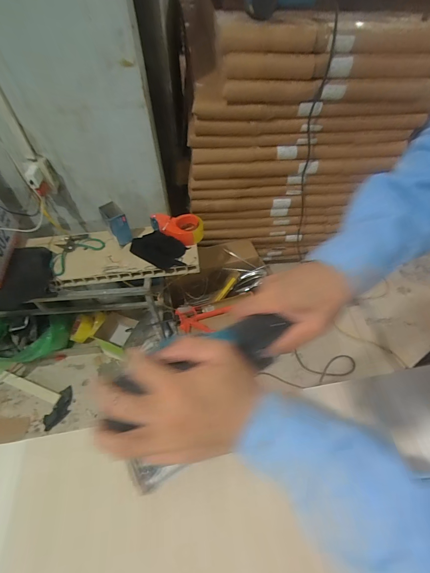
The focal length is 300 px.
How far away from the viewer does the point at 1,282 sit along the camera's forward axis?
85.8cm

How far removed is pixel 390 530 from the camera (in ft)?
0.66

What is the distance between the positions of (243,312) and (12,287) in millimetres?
838

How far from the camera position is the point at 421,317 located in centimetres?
129.9

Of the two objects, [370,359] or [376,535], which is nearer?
[376,535]

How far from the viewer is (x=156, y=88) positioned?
945mm

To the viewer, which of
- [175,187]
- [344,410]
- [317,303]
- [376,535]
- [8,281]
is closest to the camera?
[376,535]

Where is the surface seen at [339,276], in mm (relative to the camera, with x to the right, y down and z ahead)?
(124, -10, 293)

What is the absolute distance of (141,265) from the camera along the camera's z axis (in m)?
0.95

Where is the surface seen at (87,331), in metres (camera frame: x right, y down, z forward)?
(-0.550, 0.192, 1.271)

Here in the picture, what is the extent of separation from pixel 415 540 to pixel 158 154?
3.503 ft

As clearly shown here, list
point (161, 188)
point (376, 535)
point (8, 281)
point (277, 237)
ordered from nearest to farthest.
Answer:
1. point (376, 535)
2. point (8, 281)
3. point (161, 188)
4. point (277, 237)

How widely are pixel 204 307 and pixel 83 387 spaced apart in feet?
1.96

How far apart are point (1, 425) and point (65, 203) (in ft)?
2.79

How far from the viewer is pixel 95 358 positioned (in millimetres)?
1286

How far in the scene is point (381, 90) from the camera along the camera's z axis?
3.092ft

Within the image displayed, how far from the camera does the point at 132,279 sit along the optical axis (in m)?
0.96

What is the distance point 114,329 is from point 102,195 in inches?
22.46

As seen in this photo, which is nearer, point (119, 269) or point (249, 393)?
point (249, 393)

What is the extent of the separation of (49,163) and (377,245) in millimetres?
988

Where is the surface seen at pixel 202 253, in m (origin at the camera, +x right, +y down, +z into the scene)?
(-0.058, -0.156, 1.397)

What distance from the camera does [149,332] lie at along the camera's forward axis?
4.460 ft

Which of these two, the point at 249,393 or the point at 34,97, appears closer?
the point at 249,393
